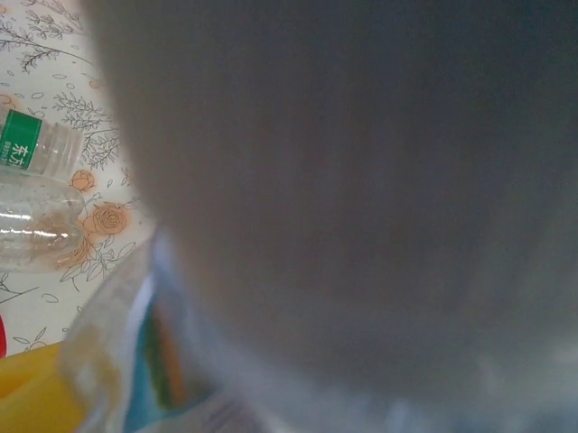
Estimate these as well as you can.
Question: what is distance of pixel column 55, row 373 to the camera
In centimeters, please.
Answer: About 7.0 cm from the camera.

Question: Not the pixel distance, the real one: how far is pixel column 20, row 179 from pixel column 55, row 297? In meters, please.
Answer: It comes to 0.087 m.

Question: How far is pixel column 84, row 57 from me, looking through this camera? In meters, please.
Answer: Maybe 0.342 m.

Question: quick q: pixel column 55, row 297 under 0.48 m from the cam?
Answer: Yes

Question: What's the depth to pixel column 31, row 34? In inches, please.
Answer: It's 12.4 in away.

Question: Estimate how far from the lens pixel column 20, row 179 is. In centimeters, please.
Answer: 24.0 cm, roughly.

